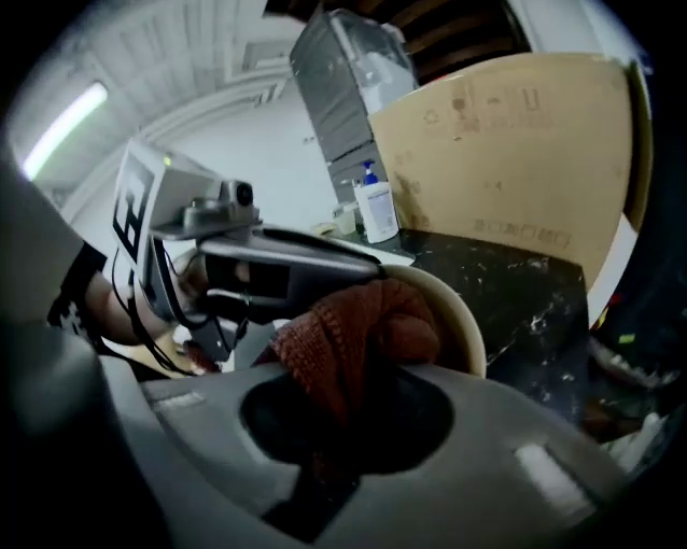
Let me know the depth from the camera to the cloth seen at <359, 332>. 87 mm.
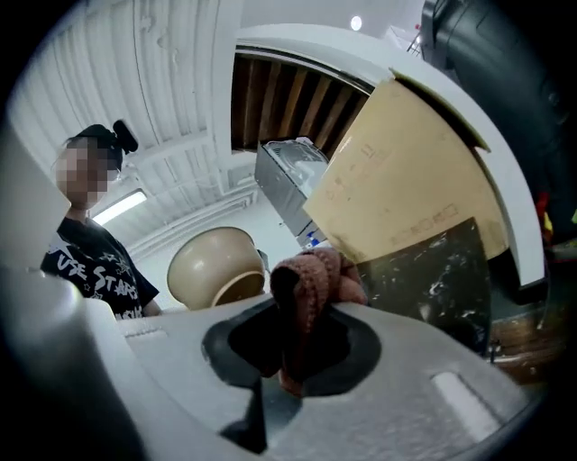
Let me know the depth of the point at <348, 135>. 295 mm.
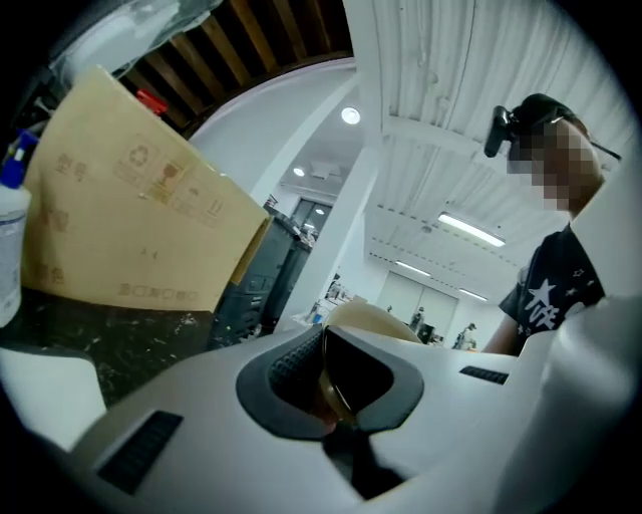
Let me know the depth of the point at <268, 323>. 1434 mm.
